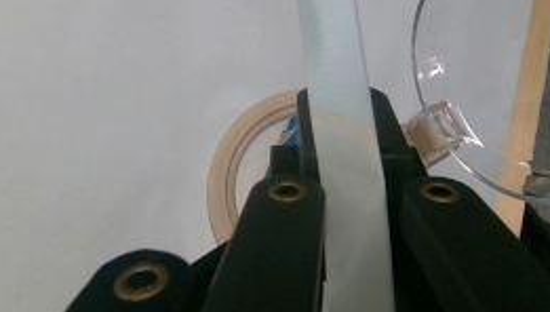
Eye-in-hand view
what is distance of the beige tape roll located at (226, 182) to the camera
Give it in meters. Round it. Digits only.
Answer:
0.17
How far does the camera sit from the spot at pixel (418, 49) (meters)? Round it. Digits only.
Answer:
0.15
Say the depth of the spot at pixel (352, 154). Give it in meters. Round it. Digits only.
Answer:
0.09
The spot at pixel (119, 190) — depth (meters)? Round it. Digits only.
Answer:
0.25
